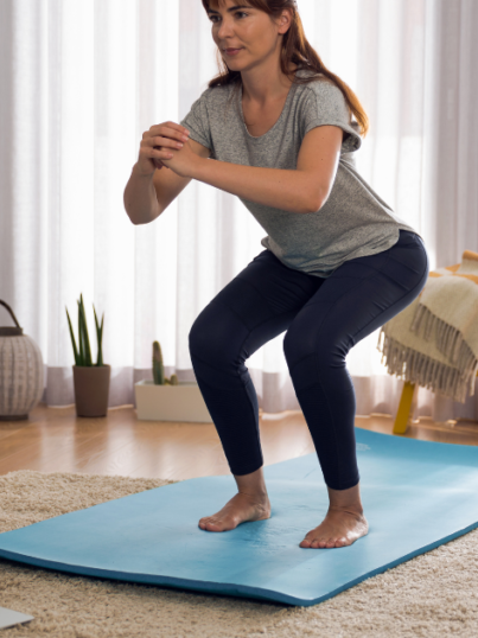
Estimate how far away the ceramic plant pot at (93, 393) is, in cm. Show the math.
Edges: (91, 365), (91, 417)
Real size ≈ 19.7 cm
Size in pixels = 417 - 365 = 52 px
Focal length ≈ 980 px
Distance from the camera = focal length × real size / size in pixels = 980 × 19.7 / 52 = 371.3 cm
